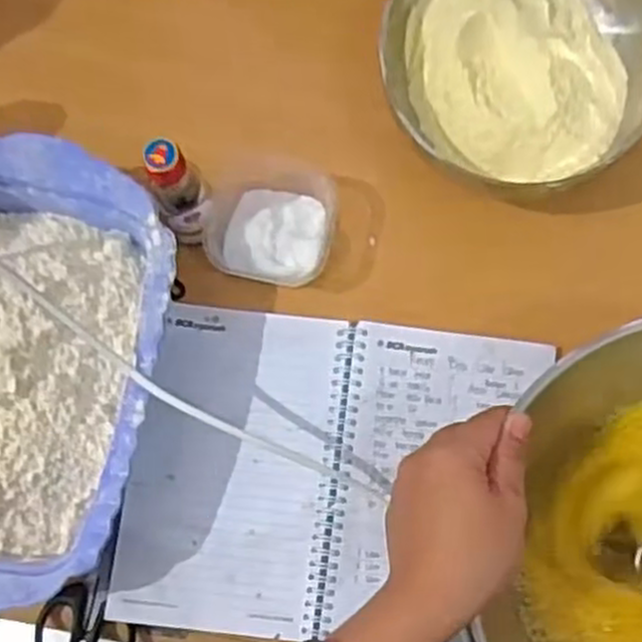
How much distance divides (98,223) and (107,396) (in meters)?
0.107

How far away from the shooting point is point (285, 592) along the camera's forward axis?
481 mm

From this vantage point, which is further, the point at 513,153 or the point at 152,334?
the point at 513,153

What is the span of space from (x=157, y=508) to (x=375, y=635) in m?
0.205

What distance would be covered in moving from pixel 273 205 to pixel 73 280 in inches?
5.51

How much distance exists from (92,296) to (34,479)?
0.114 m

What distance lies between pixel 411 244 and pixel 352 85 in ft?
0.391

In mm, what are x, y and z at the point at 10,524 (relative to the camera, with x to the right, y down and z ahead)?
(-184, 122, 465)

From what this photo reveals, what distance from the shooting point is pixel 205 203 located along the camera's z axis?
52.5 cm

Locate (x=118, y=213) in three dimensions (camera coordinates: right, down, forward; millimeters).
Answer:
(-119, -58, 504)

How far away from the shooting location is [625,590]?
0.453 m

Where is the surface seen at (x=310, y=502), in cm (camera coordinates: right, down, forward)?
(-0.7, 11.7, 49.6)

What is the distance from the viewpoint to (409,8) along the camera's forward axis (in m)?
0.554

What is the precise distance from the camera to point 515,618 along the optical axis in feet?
1.471

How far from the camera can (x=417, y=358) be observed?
1.711 feet

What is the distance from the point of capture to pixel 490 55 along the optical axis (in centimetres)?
53.8

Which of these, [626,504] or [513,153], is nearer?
[626,504]

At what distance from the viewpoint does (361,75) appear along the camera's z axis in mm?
601

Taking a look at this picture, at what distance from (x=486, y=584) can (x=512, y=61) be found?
1.100ft

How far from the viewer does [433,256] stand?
57.4 cm
